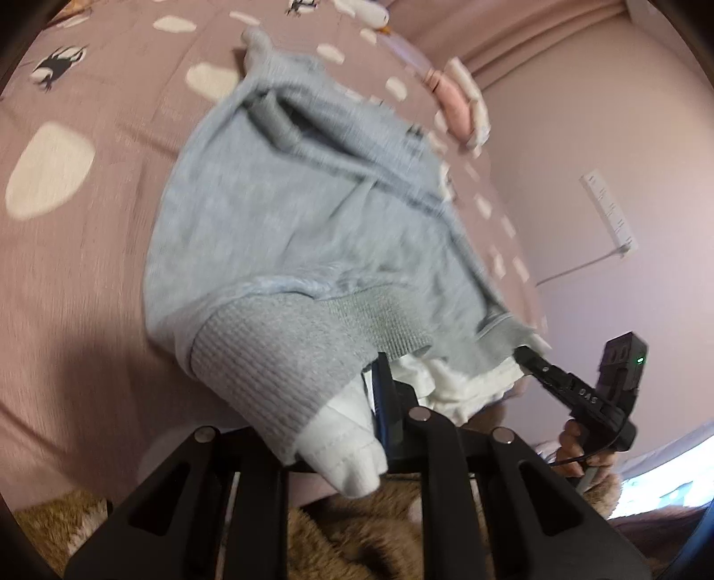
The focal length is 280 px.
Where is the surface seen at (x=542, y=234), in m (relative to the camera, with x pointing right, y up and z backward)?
(0.835, 0.261, -1.019)

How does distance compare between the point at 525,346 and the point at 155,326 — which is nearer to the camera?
the point at 155,326

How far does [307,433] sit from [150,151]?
0.170 meters

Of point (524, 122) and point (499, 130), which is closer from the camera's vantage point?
point (524, 122)

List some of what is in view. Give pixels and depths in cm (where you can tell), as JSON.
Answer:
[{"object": "brown furry rug", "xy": [357, 544]}, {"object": "small grey-blue knit sweater", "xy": [303, 214], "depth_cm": 17.1}, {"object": "pink spotted bed cover", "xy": [89, 267]}, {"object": "wall socket strip", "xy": [609, 214]}]

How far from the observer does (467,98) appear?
60.2cm

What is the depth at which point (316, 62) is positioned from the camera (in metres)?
0.304

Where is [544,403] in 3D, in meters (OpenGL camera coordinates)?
(0.790, -0.473, -0.891)

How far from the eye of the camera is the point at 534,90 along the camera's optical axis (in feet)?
3.313

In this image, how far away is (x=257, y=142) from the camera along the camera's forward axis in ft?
0.573

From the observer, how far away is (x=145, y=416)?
2.96 inches

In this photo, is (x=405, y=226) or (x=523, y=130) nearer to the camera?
(x=405, y=226)

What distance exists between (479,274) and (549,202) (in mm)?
1067

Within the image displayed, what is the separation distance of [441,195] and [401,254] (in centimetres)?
16.3

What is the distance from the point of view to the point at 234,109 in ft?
0.438

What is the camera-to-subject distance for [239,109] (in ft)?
0.529

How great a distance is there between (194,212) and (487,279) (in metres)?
0.336

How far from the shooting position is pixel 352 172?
0.240m
